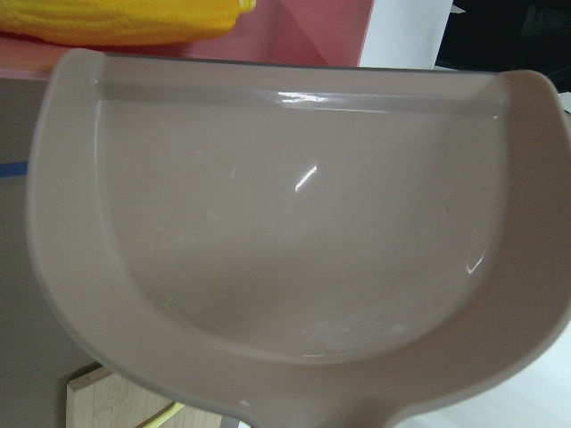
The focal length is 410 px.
1. Between point [43, 382] and point [423, 38], how far is it? In mm, please. A rough figure will do.
873 mm
2. How far does the camera sit from point [252, 19]? In mm, please. A rough figure will do.
391 mm
3. How far from point [312, 28] is point [27, 292]? In mm, please. A rough figure will do.
341 mm
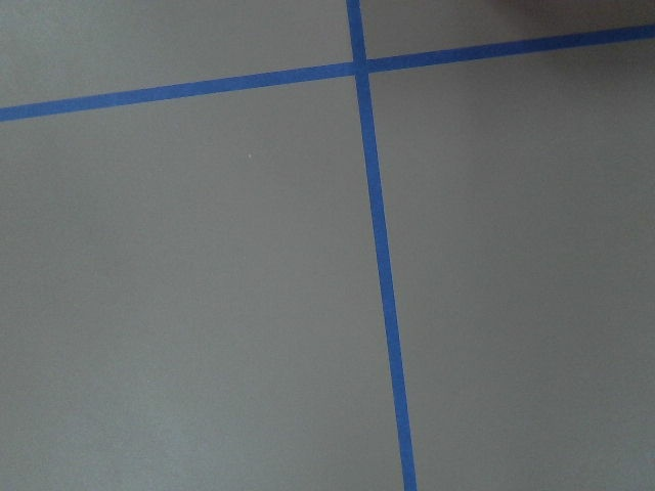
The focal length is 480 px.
4. Between point [498, 157] and point [222, 471], how far is it? In mm, please. A rough figure will do.
327 mm
5. How far does the camera sit from point [333, 161]? In mm, please. A rough figure will do.
359 mm
6. How far from point [406, 285] is point [333, 161]? In mm, please. A rough figure will do.
111 mm
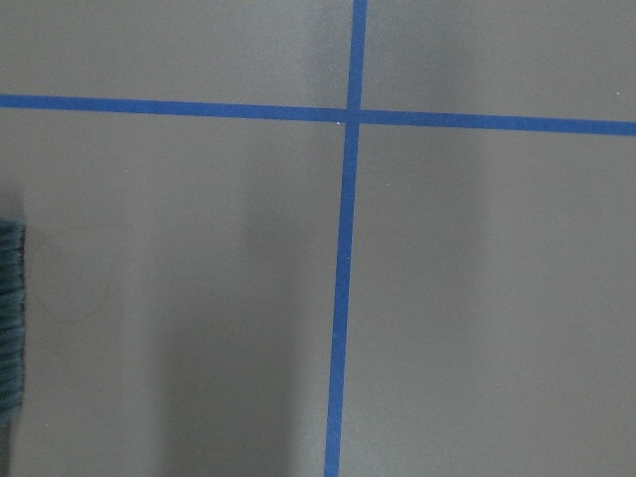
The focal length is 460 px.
7. Between point [28, 379] and point [286, 119], how far is it? In mm, please. A rough figure will do.
266 mm
8. How far does the camera sit from point [238, 409]? In mm, please. A rough figure will do.
324 mm
9. How far from point [546, 127] is point [563, 31]? In mm, please. A rough figure will do.
72 mm
